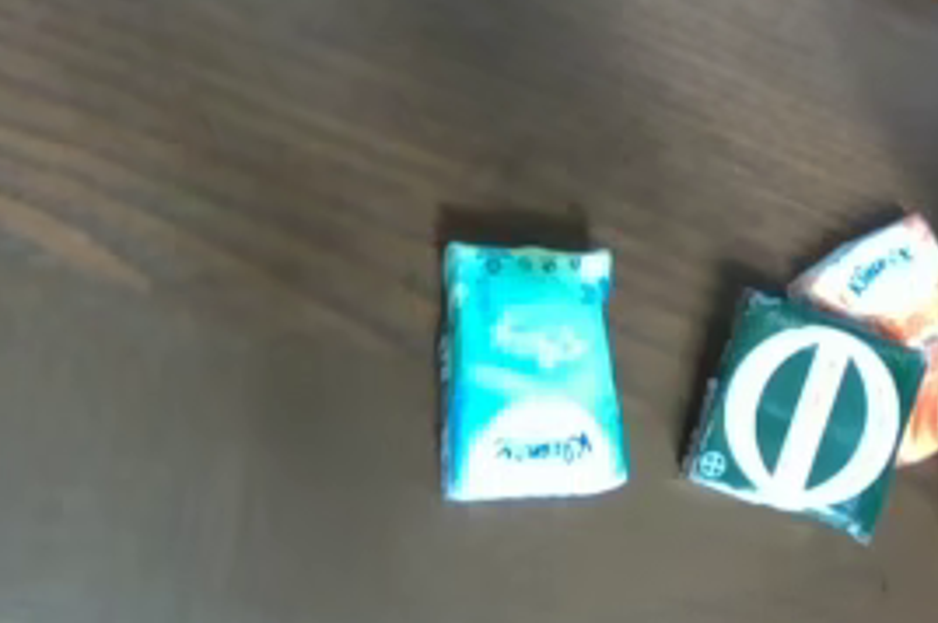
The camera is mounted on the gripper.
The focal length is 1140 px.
(1) What width must the gripper clear to close on the teal packet at (533, 411)?
Solution: 4.9 cm.
(2) How long is the teal packet at (533, 411) in actual size?
Solution: 7.2 cm.
(3) Give me the width of the round logo at (845, 362), please.
Solution: 5.5 cm.
(4) Give the depth of the teal packet at (533, 411) relative to the camera.
Solution: 33.0 cm.
(5) Report the point-to-point distance between the orange packet at (883, 278) and the teal packet at (533, 411).
Solution: 13.6 cm.
